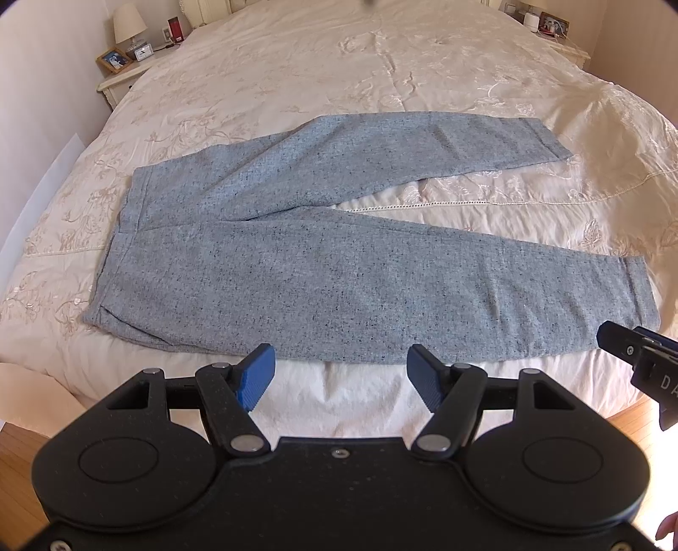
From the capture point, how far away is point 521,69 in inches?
29.09

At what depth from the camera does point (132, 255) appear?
0.457 meters

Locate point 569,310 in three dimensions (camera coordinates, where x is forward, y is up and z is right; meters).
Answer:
(0.365, -0.045, 0.323)

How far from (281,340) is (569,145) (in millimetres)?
726

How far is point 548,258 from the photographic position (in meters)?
0.410

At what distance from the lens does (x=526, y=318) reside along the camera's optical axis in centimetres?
36.7

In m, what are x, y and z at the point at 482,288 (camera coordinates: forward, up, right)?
(0.395, -0.014, 0.188)

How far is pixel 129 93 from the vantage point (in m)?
0.842

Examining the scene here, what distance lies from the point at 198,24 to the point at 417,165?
189.1 centimetres

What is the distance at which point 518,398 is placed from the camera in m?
0.075

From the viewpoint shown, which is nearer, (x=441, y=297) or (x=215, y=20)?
(x=441, y=297)

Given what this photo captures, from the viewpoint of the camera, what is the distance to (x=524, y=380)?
84 mm

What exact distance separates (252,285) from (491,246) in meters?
0.344

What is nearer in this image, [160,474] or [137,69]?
[160,474]

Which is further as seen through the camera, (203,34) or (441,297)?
(203,34)

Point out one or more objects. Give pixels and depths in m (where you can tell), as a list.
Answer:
- small clock (143, 52): 1.288 m
- lamp (129, 23)
- nightstand (120, 80): 1.268 m
- bed (339, 63): 0.765 m
- pants (339, 271): 0.423 m

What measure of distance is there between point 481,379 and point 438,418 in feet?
0.092

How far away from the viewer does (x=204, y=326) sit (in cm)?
38.6
